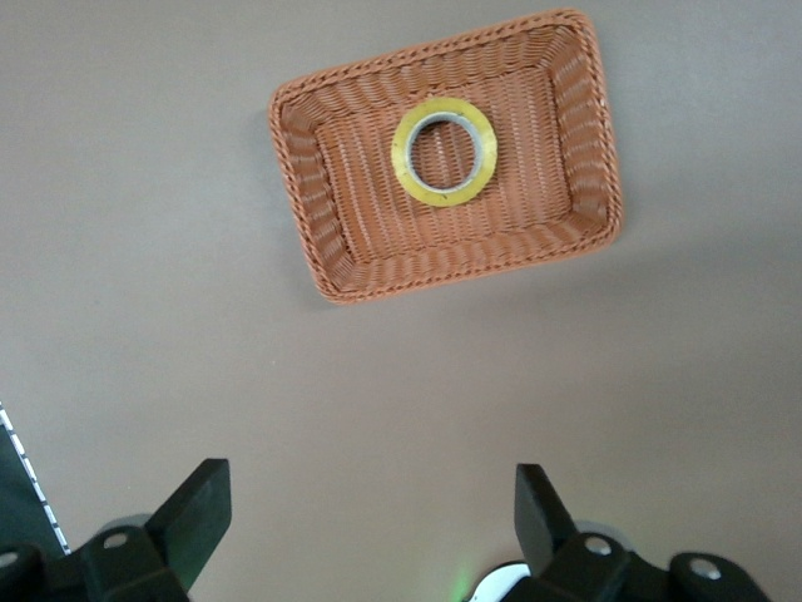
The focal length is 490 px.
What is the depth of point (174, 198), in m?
0.601
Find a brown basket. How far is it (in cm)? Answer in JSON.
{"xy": [530, 69], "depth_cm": 54.0}
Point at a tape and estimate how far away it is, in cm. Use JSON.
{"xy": [458, 112], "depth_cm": 50.3}
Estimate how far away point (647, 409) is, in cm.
62.8
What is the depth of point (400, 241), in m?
0.595
